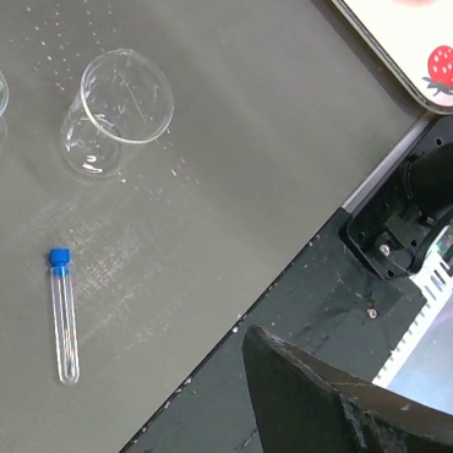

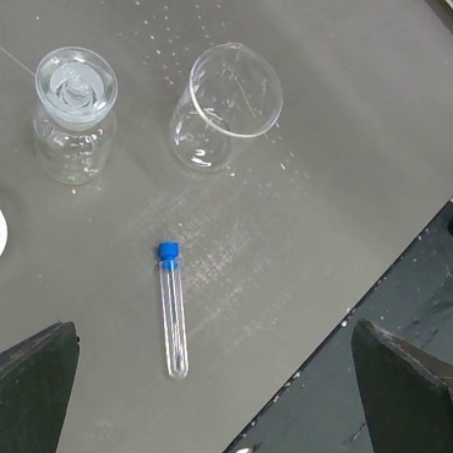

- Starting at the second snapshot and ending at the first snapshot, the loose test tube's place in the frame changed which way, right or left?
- left
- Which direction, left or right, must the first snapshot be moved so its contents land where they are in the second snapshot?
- right
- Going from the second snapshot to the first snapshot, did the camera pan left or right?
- right
